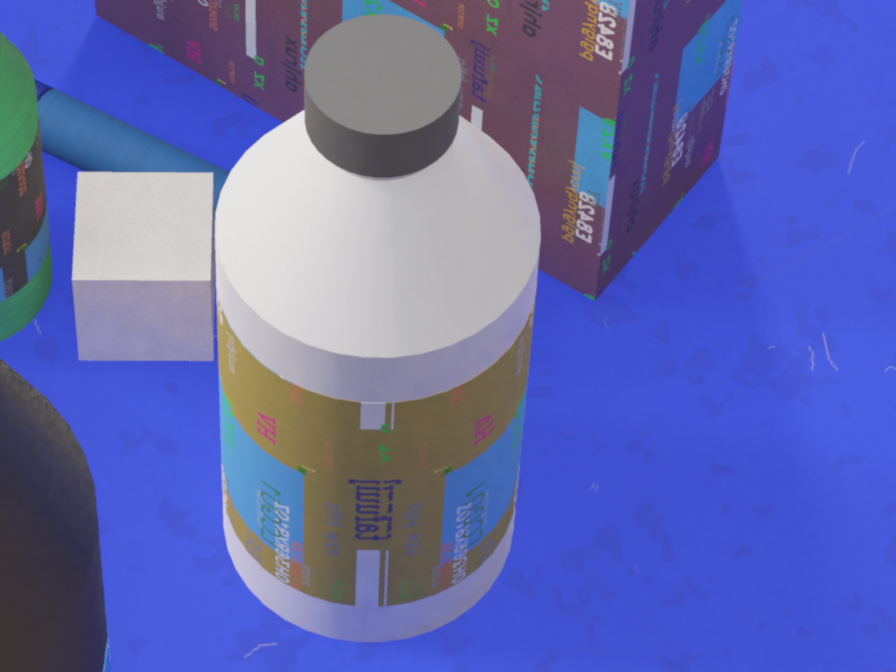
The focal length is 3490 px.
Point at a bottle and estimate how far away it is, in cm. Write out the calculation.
Position in the image: (374, 343)
Opposite edges: (217, 328), (532, 328)
Span in the image = 532 − 217 = 315 px
Real span ≈ 6.4 cm
Distance = focal length × real span / span in the image = 3490 × 6.4 / 315 = 70.9 cm
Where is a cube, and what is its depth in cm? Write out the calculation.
Position in the image: (144, 266)
Opposite edges: (143, 359), (144, 172)
Span in the image = √((144 − 143)² + (359 − 172)²) = 187 px
Real span ≈ 4.4 cm
Distance = focal length × real span / span in the image = 3490 × 4.4 / 187 = 82.1 cm
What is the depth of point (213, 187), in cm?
82.4
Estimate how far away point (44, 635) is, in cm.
55.0
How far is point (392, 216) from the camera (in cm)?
67.2
